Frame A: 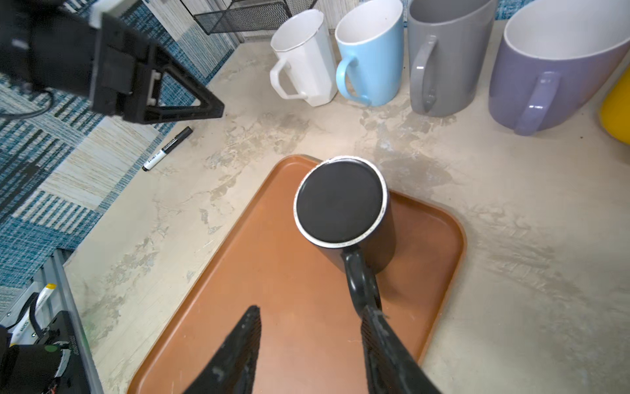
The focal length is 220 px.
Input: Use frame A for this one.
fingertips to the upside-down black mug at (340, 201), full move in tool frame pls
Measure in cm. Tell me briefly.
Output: It's 2.6 centimeters to the right, 0.1 centimeters up and 9.9 centimeters forward.
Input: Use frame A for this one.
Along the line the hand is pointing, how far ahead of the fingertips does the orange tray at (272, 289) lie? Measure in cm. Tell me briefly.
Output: Something like 13.4 centimeters.
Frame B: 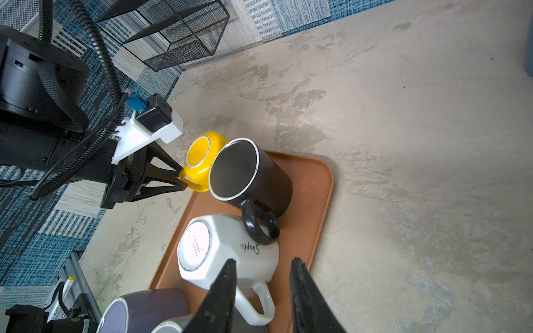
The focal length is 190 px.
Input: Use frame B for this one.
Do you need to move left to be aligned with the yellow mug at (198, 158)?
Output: yes
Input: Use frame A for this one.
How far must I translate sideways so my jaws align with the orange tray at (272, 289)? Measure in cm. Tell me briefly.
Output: Best guess: 4.6 centimeters to the left.
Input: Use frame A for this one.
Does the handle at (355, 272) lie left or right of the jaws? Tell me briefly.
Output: I'm going with right.
